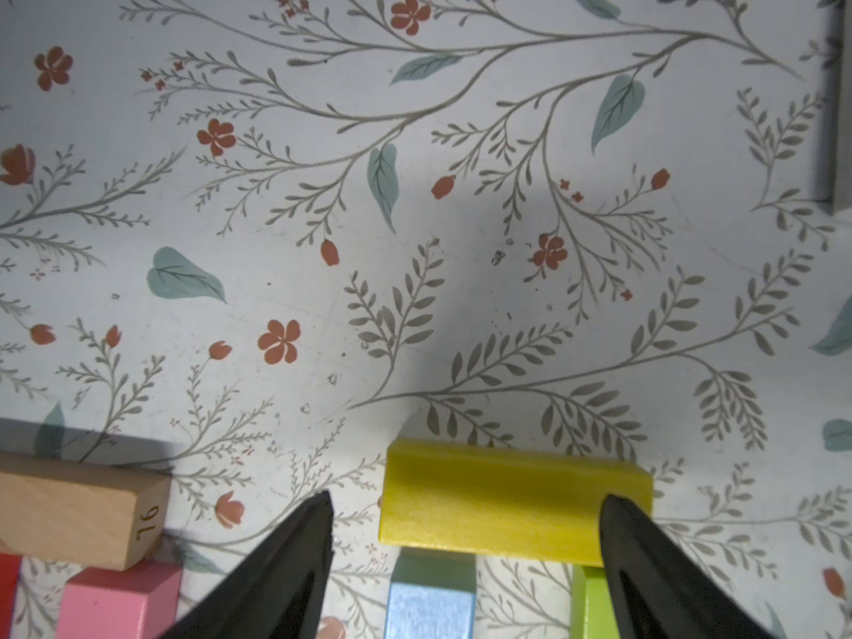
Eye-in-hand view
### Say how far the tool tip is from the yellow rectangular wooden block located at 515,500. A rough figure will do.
1 inch.

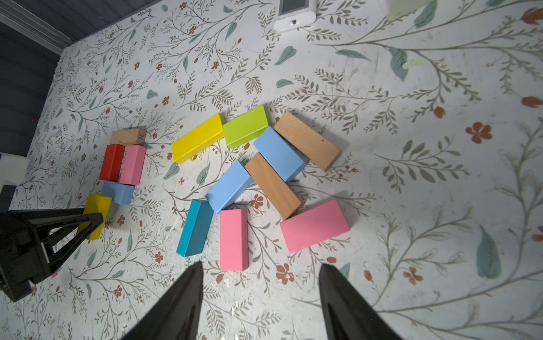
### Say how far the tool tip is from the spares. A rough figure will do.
5 inches.

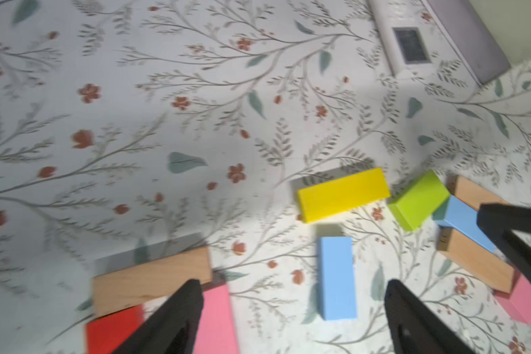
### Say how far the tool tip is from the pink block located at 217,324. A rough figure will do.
4 inches.

